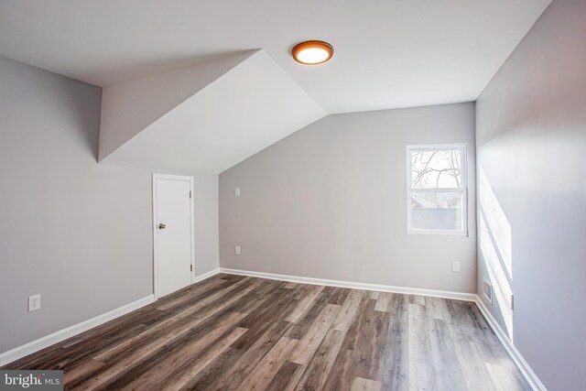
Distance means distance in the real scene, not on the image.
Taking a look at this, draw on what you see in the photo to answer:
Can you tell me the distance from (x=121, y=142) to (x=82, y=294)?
59.2 inches

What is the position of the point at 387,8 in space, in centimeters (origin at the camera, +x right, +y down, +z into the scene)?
(58, -113, 171)

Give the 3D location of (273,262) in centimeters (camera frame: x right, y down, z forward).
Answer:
(-30, 102, 430)

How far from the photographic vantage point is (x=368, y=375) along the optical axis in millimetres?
2021

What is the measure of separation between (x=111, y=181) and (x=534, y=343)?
3.86 meters

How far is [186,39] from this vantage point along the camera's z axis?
80.4 inches

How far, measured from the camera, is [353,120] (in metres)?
3.87

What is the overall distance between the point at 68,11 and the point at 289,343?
2836mm

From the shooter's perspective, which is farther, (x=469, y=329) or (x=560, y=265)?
(x=469, y=329)

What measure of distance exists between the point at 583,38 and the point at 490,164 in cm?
159

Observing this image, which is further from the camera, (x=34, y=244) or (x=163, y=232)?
(x=163, y=232)

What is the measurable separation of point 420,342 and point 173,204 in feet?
10.5

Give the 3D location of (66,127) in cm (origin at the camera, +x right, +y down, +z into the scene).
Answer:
(-210, -63, 260)

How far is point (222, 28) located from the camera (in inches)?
75.6

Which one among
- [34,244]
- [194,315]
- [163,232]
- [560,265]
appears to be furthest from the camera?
[163,232]

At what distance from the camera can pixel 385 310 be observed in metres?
3.12

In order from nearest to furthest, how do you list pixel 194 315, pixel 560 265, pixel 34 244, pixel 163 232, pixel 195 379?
pixel 560 265 → pixel 195 379 → pixel 34 244 → pixel 194 315 → pixel 163 232

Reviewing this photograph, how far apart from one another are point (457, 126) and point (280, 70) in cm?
233

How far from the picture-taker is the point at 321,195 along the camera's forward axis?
4.03m

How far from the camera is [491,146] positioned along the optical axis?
274cm

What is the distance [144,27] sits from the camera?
187cm

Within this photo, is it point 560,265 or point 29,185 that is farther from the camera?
point 29,185

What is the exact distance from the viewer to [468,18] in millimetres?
1813
